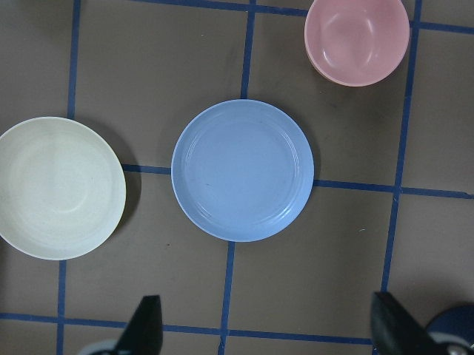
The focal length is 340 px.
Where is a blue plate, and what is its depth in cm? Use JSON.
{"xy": [243, 170], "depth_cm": 50.4}
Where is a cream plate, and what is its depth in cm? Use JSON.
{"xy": [56, 188], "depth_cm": 49.7}
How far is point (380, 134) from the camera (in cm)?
50.9
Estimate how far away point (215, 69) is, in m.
0.495
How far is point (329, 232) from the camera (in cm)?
52.0
